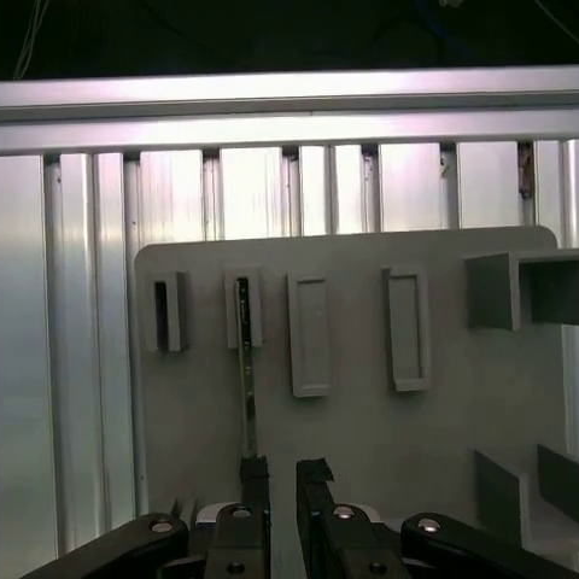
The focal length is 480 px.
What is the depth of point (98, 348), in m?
0.239
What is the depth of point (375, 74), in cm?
23.8
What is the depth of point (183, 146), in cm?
24.0
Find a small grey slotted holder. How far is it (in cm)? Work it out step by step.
Pixel: (390, 374)
Opposite edges: (144, 415), (563, 394)
Span in pixels = sqrt((563 - 144)^2 + (415 - 394)^2) = 420 px
Physical span: about 20.6 cm
Distance = focal length * physical span / span in pixels = 480 * 20.6 / 420 = 23.5 cm
